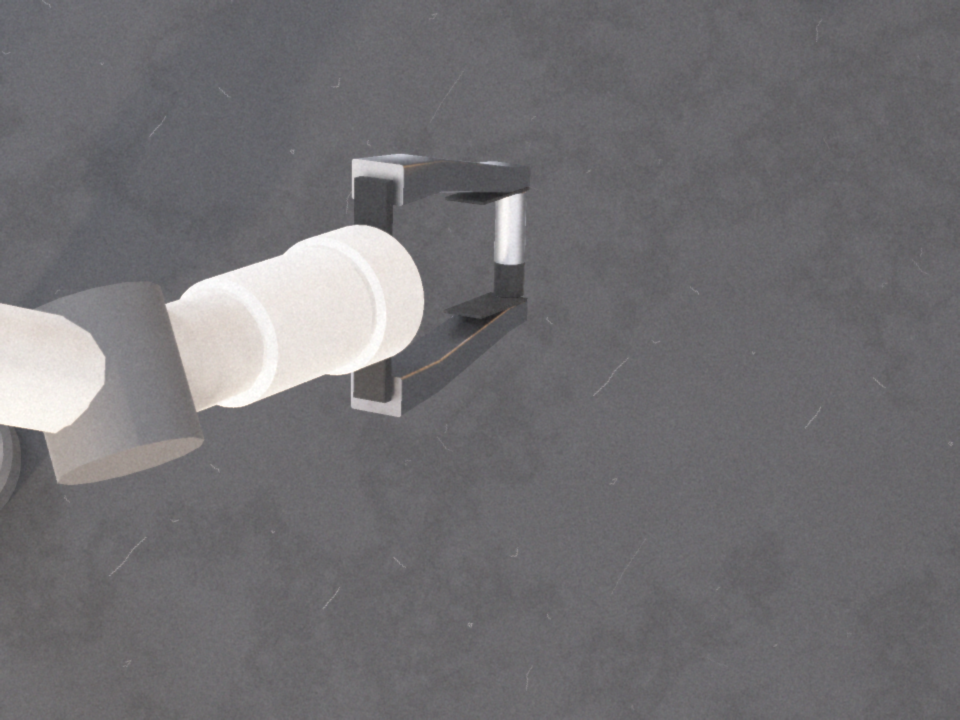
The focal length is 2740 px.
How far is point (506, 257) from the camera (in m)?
1.274
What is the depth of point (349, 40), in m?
1.436
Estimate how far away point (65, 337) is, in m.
0.995
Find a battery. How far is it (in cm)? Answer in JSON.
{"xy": [510, 246], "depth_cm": 127.3}
